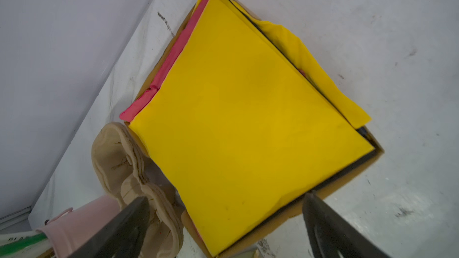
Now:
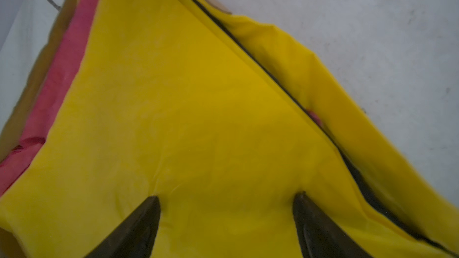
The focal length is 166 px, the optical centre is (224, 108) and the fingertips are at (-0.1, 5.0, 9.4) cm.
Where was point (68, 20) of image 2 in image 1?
[185, 24]
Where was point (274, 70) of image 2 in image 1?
[282, 48]
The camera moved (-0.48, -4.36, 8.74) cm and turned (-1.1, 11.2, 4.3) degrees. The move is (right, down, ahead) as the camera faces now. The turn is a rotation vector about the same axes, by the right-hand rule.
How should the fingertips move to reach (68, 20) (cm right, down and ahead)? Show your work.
Match in image 1: (185, 24)
Lens distortion: small
Without the rotation = (185, 24) rotated by (1.1, -11.2, -4.3) degrees = (141, 18)
Parallax in x = 141 - 68 = 73 px
Pixels from centre = 141 - 224 = -83 px
Depth = (focal length * move right - pixels from centre * move ahead) / parallax = (166 * (-0.48) - (-83) * 8.74) / 73 = (-79.68 - (-725.42)) / 73 = 645.74 / 73 = 8.8 cm
Right of the camera ~ -8.4 cm
Down from the camera ~ -4.4 cm
From the fingertips = (right, down, depth) - fingertips = (-8.4, -4.4, 8.8) - (-0.1, 5.0, 9.4) = (-8.3, -9.4, -0.6) cm
Would closing now pinch that exact spot? no
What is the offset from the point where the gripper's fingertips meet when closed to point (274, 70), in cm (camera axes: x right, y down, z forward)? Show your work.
Match in image 1: (282, 48)
Lens distortion: small
Without the rotation = (282, 48) rotated by (1.1, -11.2, -4.3) degrees = (243, 44)
Parallax in x = 243 - 274 = -31 px
Pixels from centre = 243 - 224 = 19 px
Depth = (focal length * move right - pixels from centre * move ahead) / parallax = (166 * (-0.48) - 19 * 8.74) / (-31) = (-79.68 - 166.06) / (-31) = -245.74 / (-31) = 7.9 cm
Right of the camera = (x - centre x) * depth / focal length = (274 - 224) * 7.9 / 166 = 2.4 cm
Down from the camera = (y - centre y) * depth / focal length = (70 - 108) * 7.9 / 166 = -1.8 cm
From the fingertips = (right, down, depth) - fingertips = (2.4, -1.8, 7.9) - (-0.1, 5.0, 9.4) = (2.5, -6.8, -1.5) cm
Would closing now pinch that exact spot? no
